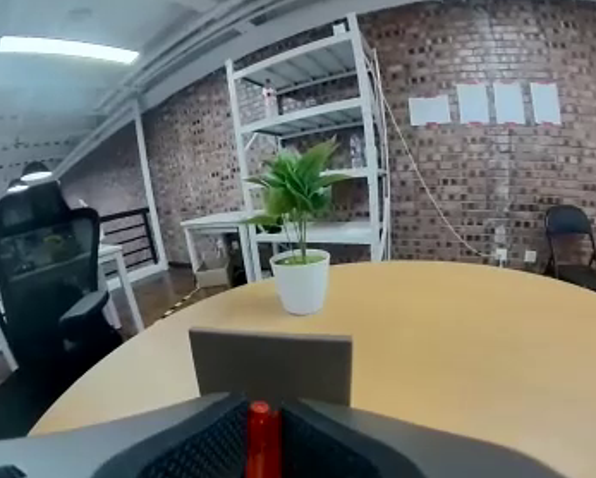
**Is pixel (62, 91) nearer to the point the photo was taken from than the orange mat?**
no orange mat in this image

**How far off is the grey pen holder at (272, 363) from pixel (98, 415) (centimeters)?**
29 centimeters

**Looking at this photo, what's the depth of pixel (239, 124) (centimeters)?**
189 centimeters

**Estimate, in the real 3D scene, the distance from pixel (387, 200) to pixel (107, 375). Answer in centimeters.**
204 centimeters

**Give the pixel coordinates of a potted plant.**
(298, 257)

